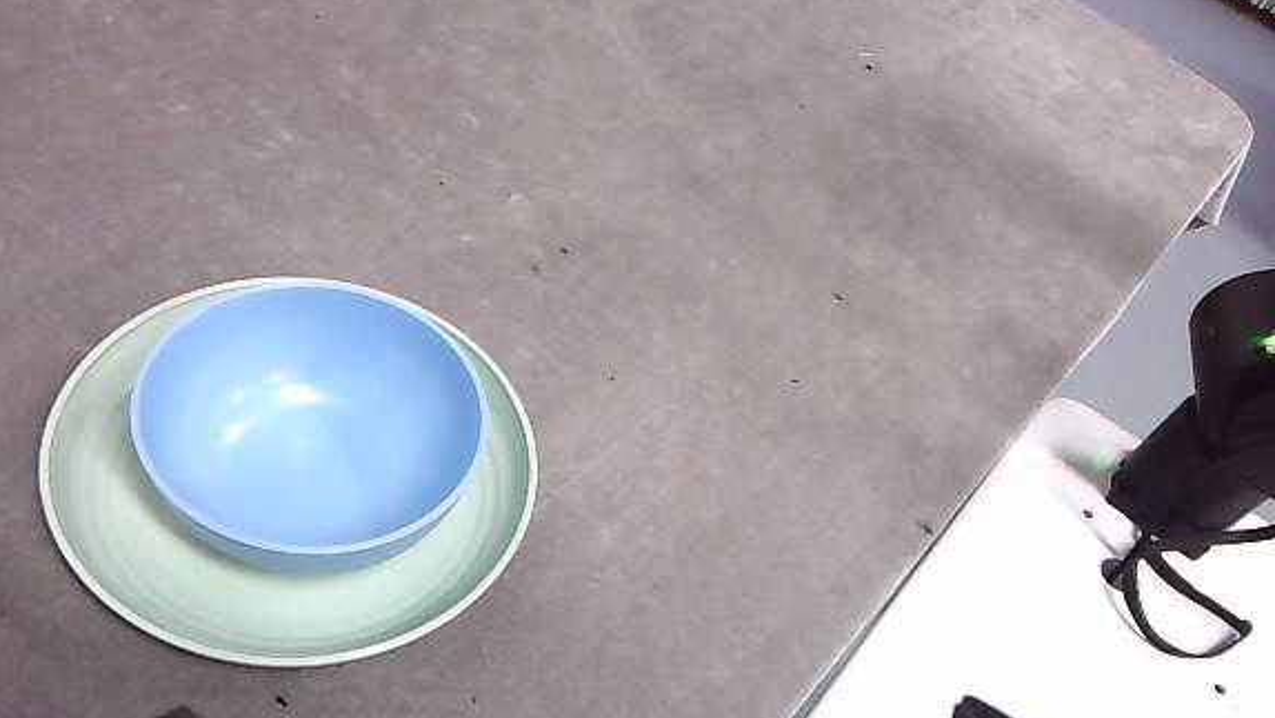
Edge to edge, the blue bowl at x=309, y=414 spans 0.14 m.
